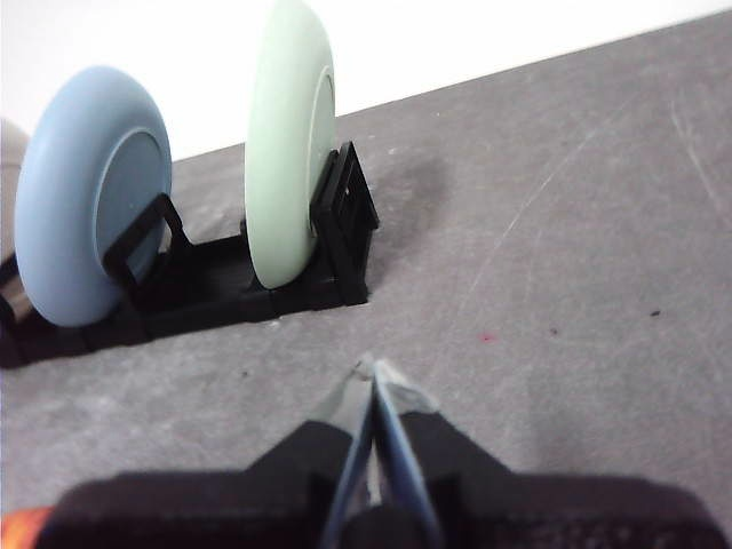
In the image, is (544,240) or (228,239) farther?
(228,239)

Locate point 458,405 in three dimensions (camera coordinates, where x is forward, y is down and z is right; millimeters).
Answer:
(270, 69, 43)

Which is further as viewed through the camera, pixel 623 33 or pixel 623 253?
pixel 623 33

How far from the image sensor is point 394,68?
28.59 inches

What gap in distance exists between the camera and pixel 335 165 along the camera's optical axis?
0.383 metres

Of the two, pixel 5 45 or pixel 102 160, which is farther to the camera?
pixel 5 45

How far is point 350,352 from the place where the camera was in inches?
12.96

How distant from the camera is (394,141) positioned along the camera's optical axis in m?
0.612

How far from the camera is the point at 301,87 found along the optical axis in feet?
0.975

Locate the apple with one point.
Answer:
(20, 525)

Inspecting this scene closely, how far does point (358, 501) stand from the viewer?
0.344 feet

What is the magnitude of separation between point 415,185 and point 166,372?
0.277 m

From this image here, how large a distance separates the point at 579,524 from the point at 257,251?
27.8 cm

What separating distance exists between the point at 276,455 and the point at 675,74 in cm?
59.5

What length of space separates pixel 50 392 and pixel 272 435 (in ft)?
0.699

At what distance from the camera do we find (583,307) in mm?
301

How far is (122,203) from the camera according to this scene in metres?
0.389

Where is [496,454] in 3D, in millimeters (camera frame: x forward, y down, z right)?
(241, 85, 57)
